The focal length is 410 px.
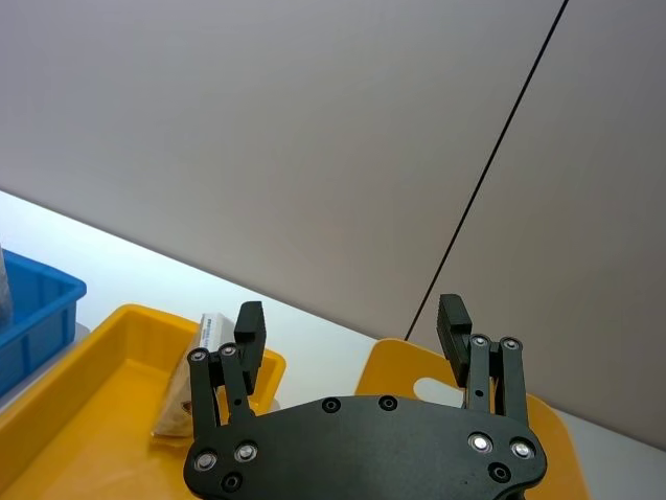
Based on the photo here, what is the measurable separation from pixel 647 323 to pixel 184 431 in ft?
1.724

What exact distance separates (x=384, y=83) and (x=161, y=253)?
0.403 m

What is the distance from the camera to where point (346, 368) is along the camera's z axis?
1.739 ft

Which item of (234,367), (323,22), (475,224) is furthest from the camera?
(475,224)

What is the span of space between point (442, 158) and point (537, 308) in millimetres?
226

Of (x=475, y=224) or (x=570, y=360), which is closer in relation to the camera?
(x=475, y=224)

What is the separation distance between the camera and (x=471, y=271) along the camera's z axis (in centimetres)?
50.2

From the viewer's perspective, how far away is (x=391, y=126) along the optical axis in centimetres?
44.5

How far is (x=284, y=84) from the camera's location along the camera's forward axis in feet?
1.500

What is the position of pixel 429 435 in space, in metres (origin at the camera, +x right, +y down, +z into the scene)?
(0.025, 0.048, 0.106)

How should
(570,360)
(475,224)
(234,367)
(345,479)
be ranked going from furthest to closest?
(570,360) > (475,224) > (234,367) > (345,479)

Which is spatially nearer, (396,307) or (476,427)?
(476,427)

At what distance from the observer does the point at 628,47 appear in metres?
0.365

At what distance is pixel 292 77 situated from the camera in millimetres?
452

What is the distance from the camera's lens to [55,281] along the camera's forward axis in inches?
16.03

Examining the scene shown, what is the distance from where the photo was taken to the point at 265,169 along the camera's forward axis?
1.671 feet

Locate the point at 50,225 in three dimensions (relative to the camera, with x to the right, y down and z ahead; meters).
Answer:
(-0.402, -0.035, 0.582)

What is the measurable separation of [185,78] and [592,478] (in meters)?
0.683

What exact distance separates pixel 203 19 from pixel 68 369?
0.382 meters

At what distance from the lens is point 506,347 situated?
0.149 m

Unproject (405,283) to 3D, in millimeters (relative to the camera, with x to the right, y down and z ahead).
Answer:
(94, 44, 534)

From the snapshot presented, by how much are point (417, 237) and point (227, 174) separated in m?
0.253

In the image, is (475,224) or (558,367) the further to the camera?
(558,367)
